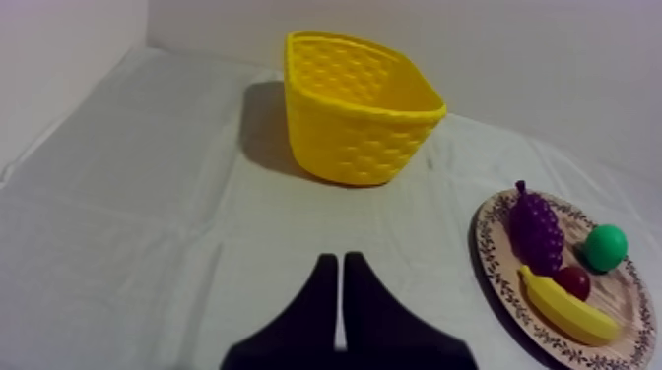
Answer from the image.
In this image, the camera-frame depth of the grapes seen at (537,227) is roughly 41 centimetres.
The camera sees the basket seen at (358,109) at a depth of 37 centimetres.
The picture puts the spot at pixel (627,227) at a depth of 57 centimetres.
